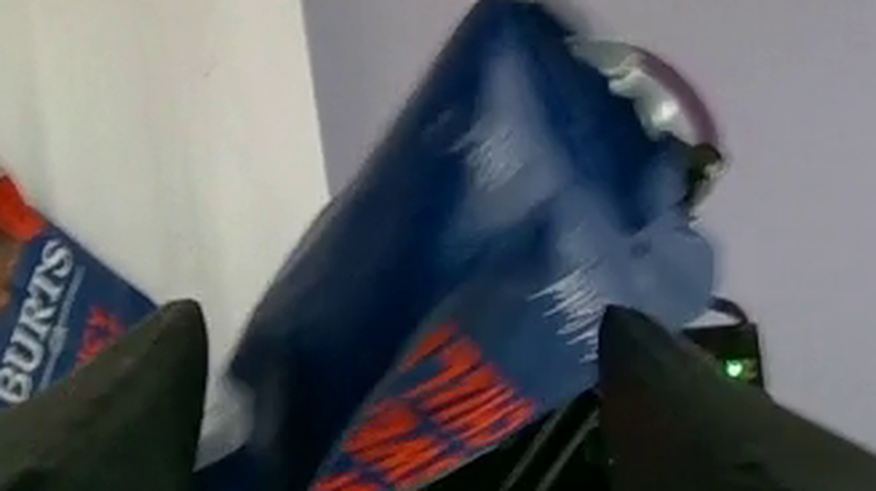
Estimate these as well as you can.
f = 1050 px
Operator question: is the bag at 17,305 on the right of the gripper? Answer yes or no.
no
